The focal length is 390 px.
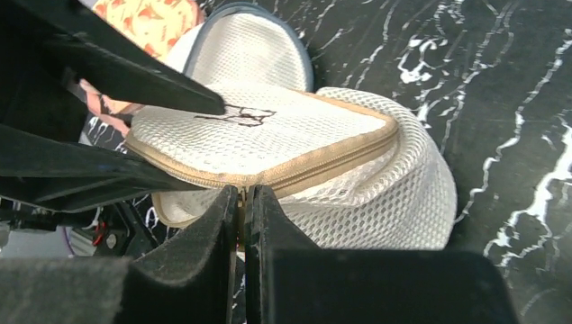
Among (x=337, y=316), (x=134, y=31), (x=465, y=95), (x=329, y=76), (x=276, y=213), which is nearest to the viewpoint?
(x=337, y=316)

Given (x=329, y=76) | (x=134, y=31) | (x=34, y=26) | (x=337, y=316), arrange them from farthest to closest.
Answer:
(x=134, y=31) → (x=329, y=76) → (x=34, y=26) → (x=337, y=316)

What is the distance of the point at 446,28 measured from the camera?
321 mm

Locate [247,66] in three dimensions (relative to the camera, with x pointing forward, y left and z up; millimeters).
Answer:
(408, 41, 101)

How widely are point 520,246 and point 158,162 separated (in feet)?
0.78

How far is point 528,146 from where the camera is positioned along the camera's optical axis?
27.4cm

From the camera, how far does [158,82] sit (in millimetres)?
181

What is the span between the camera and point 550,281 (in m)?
0.26

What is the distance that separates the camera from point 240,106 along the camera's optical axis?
8.31 inches

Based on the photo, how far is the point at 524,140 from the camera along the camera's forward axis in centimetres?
27.5

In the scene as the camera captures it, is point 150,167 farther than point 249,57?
No

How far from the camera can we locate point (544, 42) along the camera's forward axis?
0.28 meters

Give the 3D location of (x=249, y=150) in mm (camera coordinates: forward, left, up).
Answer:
(174, 17, 5)

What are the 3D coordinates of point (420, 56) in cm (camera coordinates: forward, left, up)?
(33.0, -11.2, 8.9)

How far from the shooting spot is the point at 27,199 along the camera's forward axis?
0.555ft

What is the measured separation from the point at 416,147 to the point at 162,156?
131 mm

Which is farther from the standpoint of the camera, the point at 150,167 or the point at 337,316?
the point at 150,167

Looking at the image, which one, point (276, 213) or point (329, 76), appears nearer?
point (276, 213)

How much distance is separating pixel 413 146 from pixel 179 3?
0.42 m

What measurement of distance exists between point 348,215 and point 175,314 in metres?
0.15

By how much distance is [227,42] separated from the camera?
41.3 centimetres

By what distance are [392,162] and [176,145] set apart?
0.11 metres

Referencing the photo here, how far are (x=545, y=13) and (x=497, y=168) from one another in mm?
116
